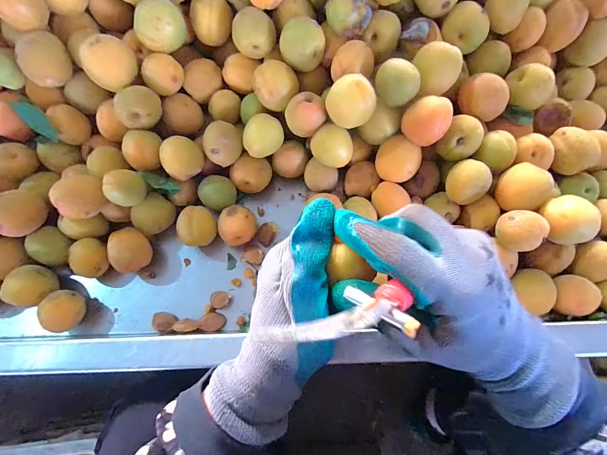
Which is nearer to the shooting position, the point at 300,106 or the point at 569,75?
the point at 300,106

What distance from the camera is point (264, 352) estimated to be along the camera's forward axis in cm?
17.3

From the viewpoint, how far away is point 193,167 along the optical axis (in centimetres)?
32.1

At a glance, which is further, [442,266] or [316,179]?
[316,179]

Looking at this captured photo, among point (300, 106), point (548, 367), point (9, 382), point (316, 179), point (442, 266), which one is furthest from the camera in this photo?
point (9, 382)

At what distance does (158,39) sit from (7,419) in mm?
931

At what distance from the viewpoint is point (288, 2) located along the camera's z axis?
0.308m

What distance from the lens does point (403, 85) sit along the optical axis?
28.2 centimetres

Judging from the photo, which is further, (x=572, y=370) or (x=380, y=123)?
(x=380, y=123)

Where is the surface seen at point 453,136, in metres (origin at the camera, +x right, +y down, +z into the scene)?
(0.142, -0.086, 0.298)

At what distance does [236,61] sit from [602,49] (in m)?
0.388

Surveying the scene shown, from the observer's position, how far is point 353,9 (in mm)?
290

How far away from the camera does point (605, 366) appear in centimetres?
52.0

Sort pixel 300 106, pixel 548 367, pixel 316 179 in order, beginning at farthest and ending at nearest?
pixel 316 179 > pixel 300 106 > pixel 548 367

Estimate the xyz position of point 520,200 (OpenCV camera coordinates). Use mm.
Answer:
(200, -24, 288)

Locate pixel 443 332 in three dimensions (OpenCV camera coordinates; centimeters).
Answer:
(7.9, 5.9, 17.4)

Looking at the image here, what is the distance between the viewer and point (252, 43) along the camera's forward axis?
0.308 meters

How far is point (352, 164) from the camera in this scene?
338 millimetres

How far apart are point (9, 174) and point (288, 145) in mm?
286

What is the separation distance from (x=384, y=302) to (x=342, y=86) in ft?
0.667

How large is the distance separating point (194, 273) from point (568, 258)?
1.212 ft

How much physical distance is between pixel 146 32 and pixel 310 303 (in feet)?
0.971

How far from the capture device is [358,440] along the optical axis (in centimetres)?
60.2
